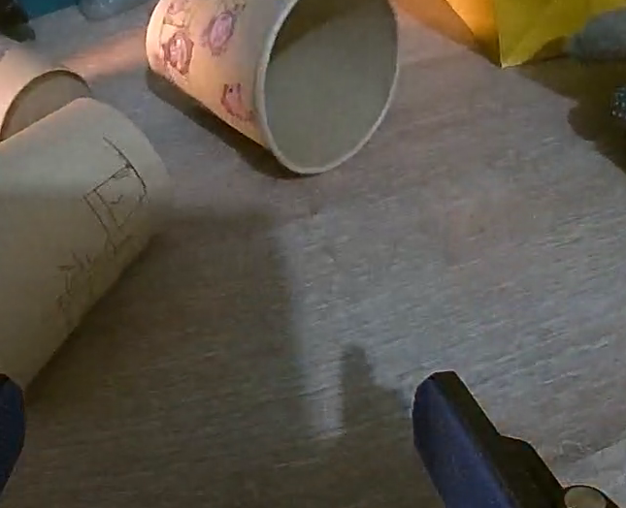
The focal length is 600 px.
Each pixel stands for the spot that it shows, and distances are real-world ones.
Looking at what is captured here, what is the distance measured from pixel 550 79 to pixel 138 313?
7.52 inches

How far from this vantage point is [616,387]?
0.497 feet

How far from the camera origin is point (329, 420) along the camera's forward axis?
0.519 ft

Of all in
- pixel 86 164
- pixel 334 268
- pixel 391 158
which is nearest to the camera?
pixel 86 164

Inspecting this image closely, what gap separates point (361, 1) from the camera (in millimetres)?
197

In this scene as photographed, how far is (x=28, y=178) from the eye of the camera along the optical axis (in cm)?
14.9

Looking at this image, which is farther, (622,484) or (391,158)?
(391,158)

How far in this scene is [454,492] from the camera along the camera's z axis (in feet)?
0.326

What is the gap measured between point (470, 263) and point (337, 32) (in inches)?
3.66

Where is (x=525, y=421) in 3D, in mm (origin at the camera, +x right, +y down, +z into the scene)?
(58, 45, 150)

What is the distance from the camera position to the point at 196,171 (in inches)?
8.91

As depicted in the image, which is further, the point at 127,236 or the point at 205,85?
the point at 205,85

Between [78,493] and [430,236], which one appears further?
[430,236]

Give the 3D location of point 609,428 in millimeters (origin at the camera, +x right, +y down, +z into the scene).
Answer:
(82, 48, 145)

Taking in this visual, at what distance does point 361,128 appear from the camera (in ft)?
0.728

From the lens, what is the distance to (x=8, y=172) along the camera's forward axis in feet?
0.485

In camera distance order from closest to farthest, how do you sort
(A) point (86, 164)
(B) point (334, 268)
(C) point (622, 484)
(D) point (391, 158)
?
(C) point (622, 484) → (A) point (86, 164) → (B) point (334, 268) → (D) point (391, 158)

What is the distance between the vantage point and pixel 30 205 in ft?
0.478

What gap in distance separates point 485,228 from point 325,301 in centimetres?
5.9

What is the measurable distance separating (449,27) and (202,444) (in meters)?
0.219

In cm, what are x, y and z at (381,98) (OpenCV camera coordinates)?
(2.7, -5.9, 22.3)

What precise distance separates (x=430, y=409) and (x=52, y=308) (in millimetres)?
99

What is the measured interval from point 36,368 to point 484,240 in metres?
0.142
